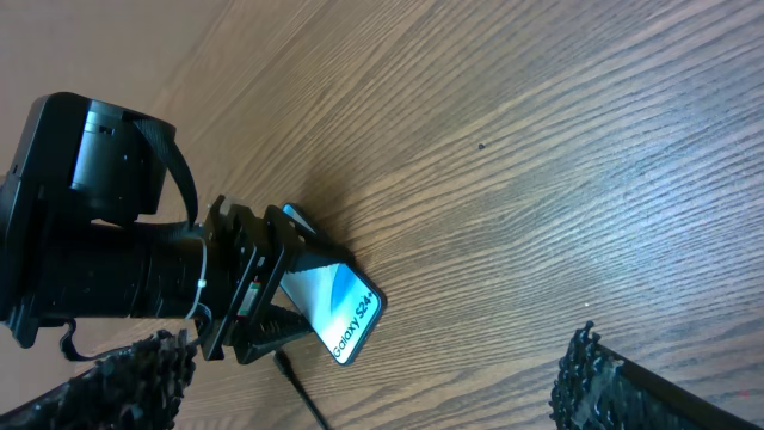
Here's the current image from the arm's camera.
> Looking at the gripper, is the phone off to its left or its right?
left
